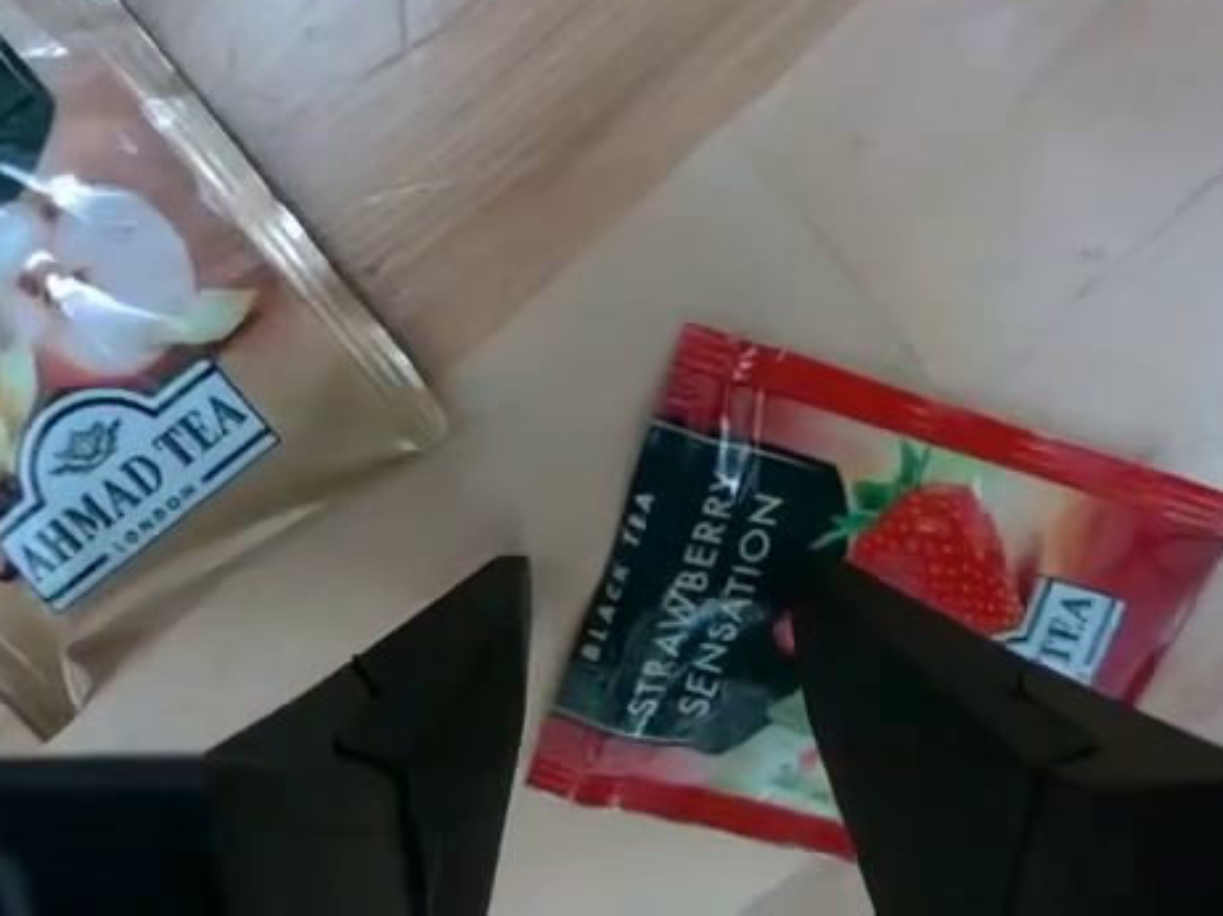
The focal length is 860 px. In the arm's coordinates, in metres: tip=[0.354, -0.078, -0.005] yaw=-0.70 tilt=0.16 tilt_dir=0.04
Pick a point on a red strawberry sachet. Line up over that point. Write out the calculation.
Red strawberry sachet: at (933, 551)
Going straight down, the gripper lands at: (666, 595)
Offset right in the picture: about 0.035 m
Offset up in the picture: about 0.006 m
Picture right, in the arm's axes = (cos(yaw), sin(yaw)) = (cos(-0.70), sin(-0.70)) = (0.765, -0.644)
Picture up, in the arm's axes = (-sin(yaw), cos(yaw)) = (0.644, 0.765)
Move = offset right * picture right + offset up * picture up = 0.035 * (0.765, -0.644) + 0.006 * (0.644, 0.765) = (0.031, -0.018) m
Target = tip + move = (0.354, -0.078) + (0.031, -0.018) = (0.385, -0.096) m
Length of the move = sqrt(0.031^2 + (-0.018)^2) = 0.036 m
Already lined up (within 0.02 m)? 0.036 >= 0.02, so no
